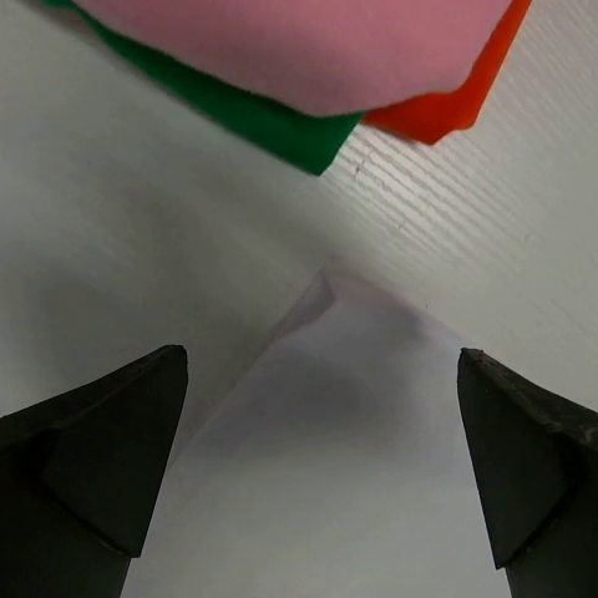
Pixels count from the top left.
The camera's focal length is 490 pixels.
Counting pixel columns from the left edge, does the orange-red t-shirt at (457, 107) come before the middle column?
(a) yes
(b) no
(b)
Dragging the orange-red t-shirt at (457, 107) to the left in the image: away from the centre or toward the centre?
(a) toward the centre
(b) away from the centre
(a)
